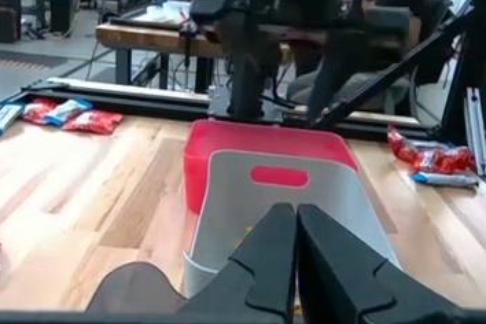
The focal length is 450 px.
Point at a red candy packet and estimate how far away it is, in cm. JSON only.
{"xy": [98, 122], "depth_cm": 67.7}
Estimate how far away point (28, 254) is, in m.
0.38
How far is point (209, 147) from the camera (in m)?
0.49
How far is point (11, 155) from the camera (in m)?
0.55
